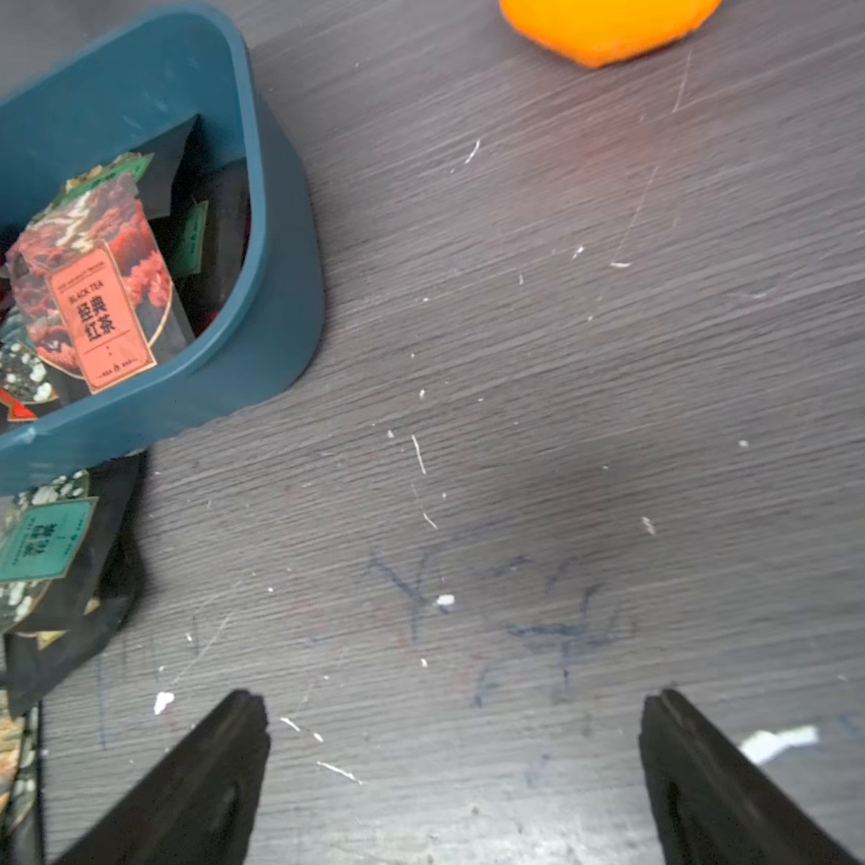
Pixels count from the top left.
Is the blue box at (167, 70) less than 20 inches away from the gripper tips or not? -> Yes.
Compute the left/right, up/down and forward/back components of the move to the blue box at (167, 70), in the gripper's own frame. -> Left by 5.4 inches, up by 5.0 inches, forward by 7.9 inches.
